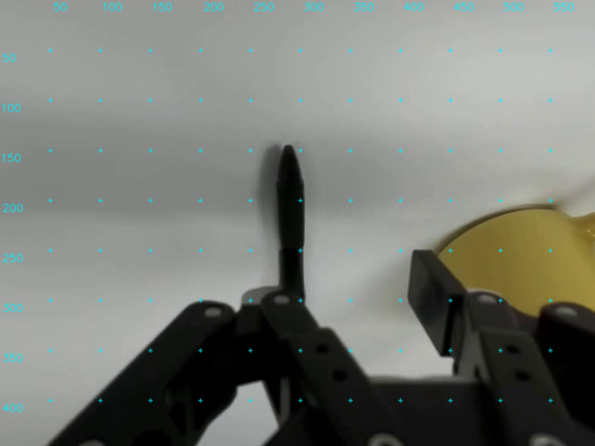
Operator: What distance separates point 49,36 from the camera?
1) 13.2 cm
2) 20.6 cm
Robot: 1) 13.2 cm
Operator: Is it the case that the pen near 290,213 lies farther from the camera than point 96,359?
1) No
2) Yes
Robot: 1) No
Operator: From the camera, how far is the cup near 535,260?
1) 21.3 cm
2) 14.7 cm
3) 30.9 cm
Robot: 1) 21.3 cm
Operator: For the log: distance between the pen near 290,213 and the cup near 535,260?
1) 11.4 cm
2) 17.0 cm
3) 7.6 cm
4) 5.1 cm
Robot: 1) 11.4 cm
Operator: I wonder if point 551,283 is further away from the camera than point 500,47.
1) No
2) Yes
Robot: 2) Yes
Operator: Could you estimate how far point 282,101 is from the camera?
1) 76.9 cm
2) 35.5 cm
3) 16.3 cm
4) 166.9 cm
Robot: 3) 16.3 cm
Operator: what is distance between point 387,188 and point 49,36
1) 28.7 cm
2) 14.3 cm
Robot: 2) 14.3 cm
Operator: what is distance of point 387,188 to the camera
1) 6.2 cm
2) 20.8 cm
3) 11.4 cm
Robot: 2) 20.8 cm
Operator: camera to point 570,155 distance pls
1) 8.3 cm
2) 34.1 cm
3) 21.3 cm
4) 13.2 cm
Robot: 3) 21.3 cm
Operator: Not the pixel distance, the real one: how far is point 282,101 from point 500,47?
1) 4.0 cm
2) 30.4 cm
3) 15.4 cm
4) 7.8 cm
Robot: 4) 7.8 cm
